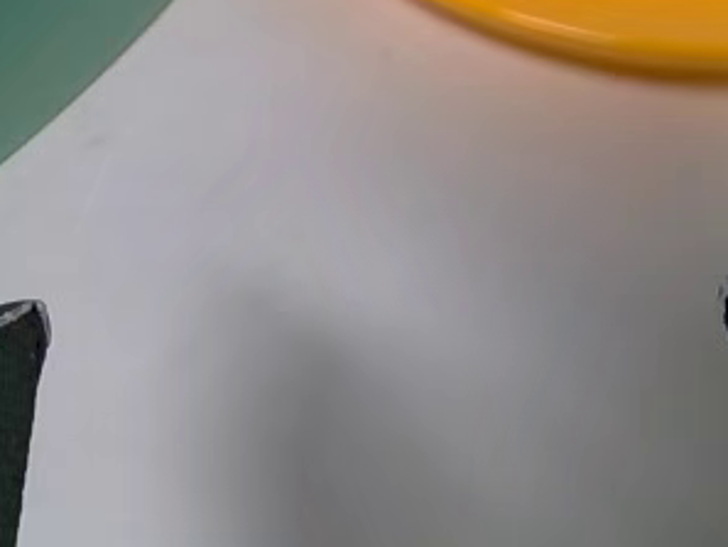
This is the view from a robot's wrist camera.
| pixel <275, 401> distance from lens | 15.0 cm. |
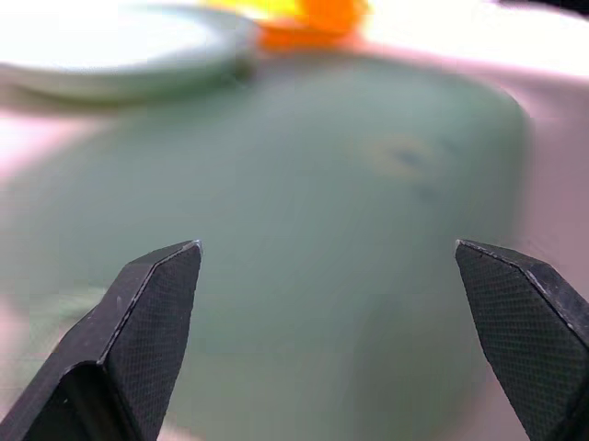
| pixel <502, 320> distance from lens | 7.9 cm. |
